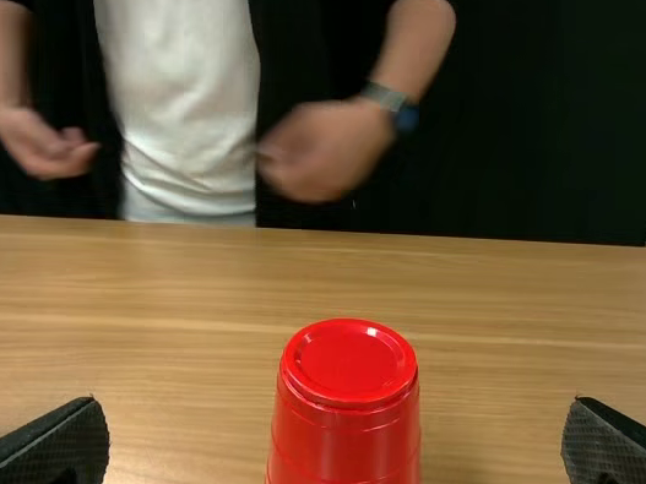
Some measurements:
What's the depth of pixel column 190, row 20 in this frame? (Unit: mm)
559 mm
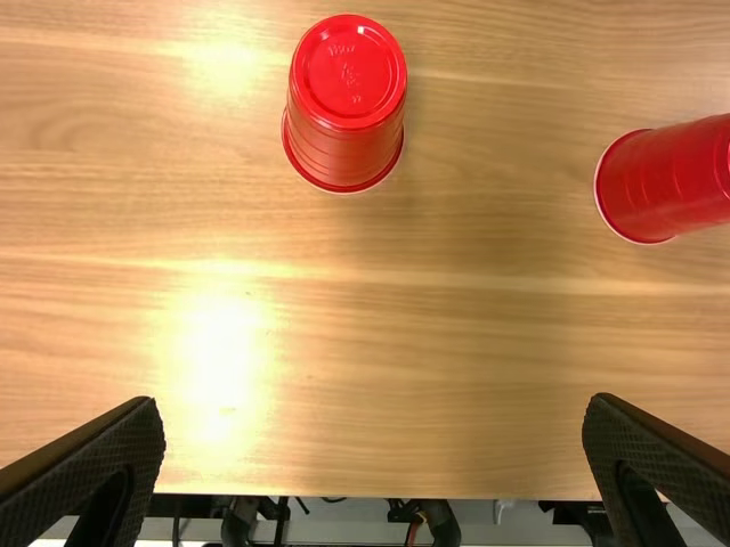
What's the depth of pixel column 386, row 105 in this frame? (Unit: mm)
240 mm
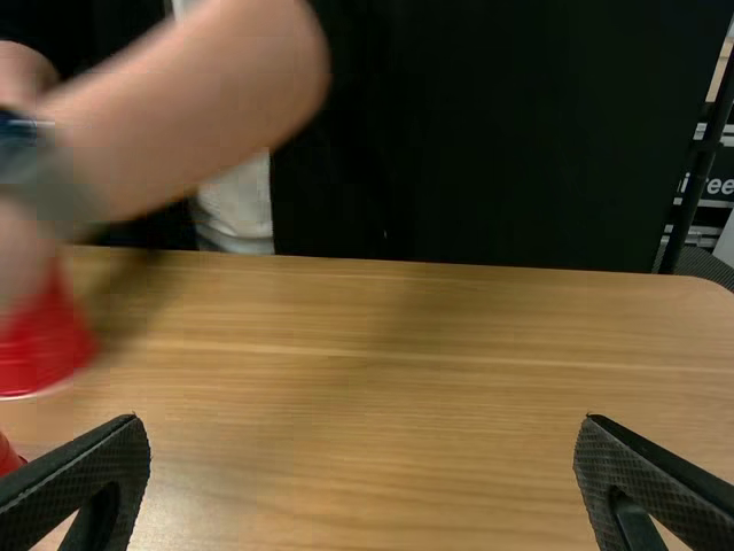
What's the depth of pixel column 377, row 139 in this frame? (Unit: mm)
649 mm
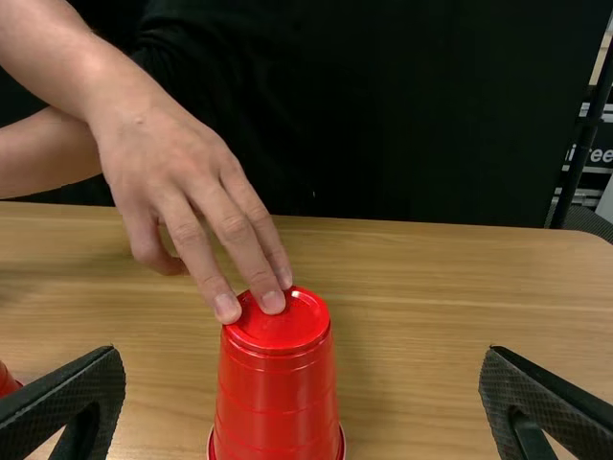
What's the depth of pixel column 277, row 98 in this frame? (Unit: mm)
626 mm
